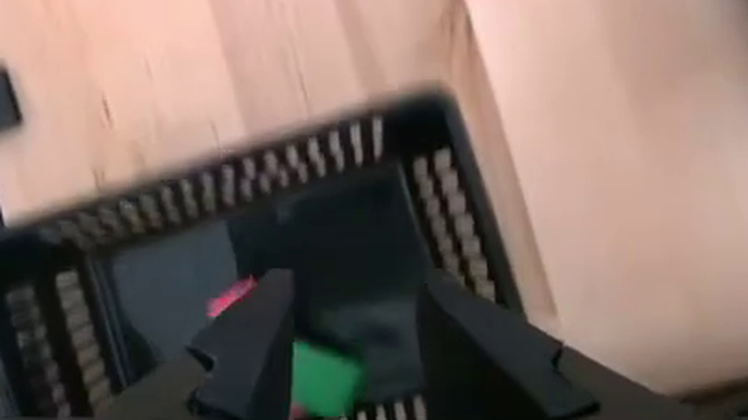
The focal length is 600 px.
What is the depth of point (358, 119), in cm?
17.2
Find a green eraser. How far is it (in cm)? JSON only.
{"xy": [328, 378], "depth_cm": 20.9}
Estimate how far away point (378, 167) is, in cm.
21.8
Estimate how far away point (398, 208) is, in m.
0.22
